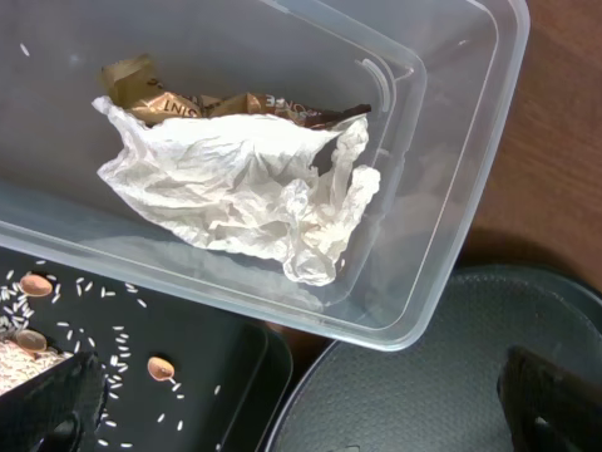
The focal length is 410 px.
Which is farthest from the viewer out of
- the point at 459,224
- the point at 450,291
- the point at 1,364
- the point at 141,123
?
the point at 450,291

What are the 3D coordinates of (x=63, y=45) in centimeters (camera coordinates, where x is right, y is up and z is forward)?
(-14.4, 10.9, 24.6)

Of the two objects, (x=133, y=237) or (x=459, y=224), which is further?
(x=133, y=237)

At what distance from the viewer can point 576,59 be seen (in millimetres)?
328

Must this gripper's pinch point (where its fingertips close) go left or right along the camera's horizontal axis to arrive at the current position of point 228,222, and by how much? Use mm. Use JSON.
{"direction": "left", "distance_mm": 44}

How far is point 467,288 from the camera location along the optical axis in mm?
318

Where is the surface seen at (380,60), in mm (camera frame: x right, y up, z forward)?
(56, 115, 282)

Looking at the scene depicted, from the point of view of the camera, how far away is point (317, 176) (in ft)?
0.879

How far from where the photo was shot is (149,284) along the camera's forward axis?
172 millimetres

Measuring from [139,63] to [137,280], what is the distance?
133 mm

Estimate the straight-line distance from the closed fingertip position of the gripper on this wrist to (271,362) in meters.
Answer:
0.205

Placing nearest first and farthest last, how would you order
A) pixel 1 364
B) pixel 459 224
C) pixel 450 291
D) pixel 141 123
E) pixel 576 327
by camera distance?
pixel 459 224, pixel 141 123, pixel 1 364, pixel 450 291, pixel 576 327

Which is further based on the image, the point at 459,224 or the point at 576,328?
the point at 576,328

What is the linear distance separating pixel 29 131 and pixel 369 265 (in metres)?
0.228

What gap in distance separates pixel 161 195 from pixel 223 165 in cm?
4.2

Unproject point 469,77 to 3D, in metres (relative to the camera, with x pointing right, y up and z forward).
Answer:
(0.091, 0.080, 0.217)

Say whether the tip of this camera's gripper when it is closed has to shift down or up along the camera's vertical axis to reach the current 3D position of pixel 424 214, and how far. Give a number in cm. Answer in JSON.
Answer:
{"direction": "up", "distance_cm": 4.0}

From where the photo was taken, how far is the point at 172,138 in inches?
8.96

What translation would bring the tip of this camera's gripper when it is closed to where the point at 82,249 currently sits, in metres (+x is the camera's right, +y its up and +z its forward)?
(-0.093, 0.024, 0.077)

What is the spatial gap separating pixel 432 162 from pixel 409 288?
7.9 cm

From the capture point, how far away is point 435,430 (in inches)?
12.72

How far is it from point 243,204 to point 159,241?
5.7 cm

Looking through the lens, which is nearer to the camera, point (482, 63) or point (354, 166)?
point (482, 63)

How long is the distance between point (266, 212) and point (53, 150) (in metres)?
0.136

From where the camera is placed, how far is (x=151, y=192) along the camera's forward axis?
0.799 ft

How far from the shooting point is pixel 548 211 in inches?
13.11

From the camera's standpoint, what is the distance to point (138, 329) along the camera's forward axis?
0.878ft
